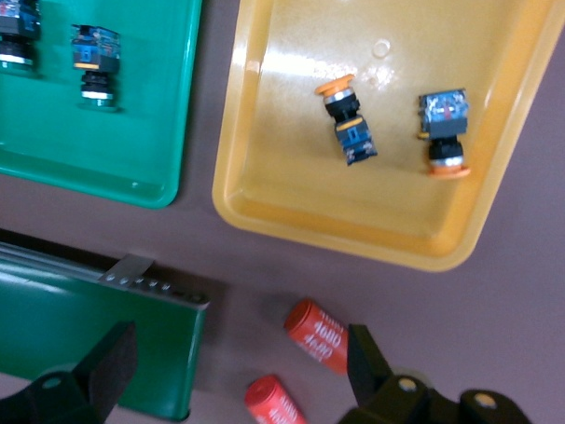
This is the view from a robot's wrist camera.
the buttons at pixel (10,27) target offset from the fingertips: left 23.8cm; up 20.7cm; forward 21.1cm
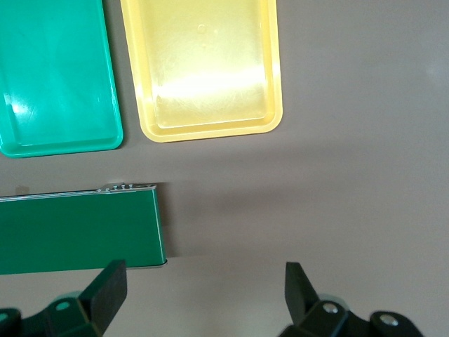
the glossy yellow plastic tray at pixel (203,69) target offset from the fingertips: left 2.8cm; up 20.6cm; forward 37.2cm
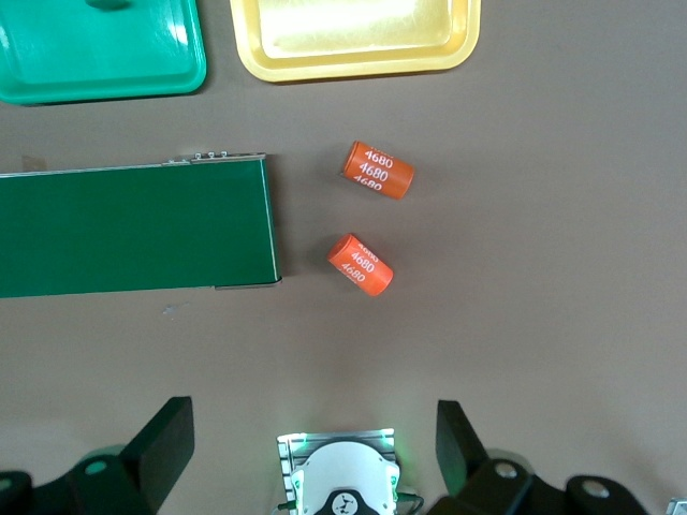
the yellow tray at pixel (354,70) target offset from the fingertips: right 2.4cm; up 23.6cm; forward 33.1cm
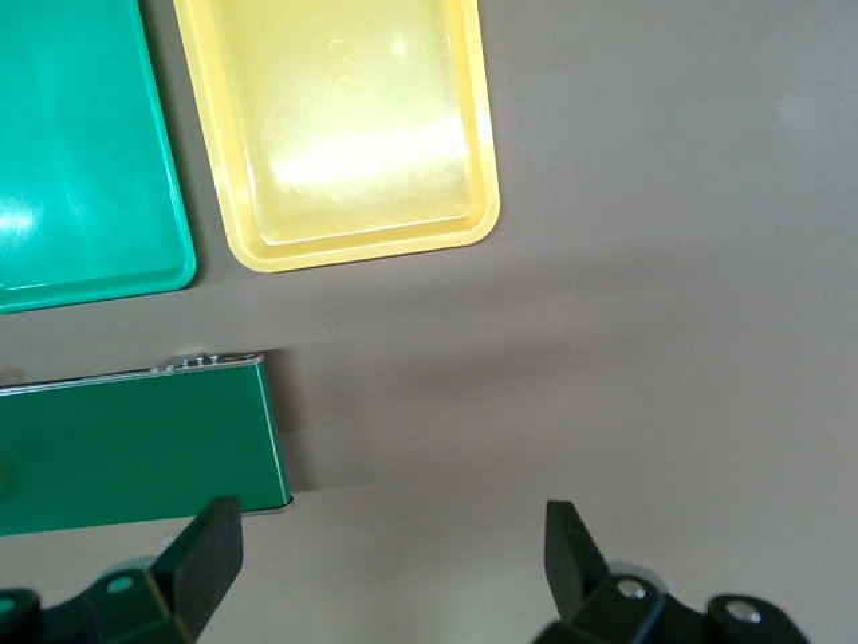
the yellow tray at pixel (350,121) target offset from the fingertips: left 6.5cm; up 21.5cm; forward 36.4cm
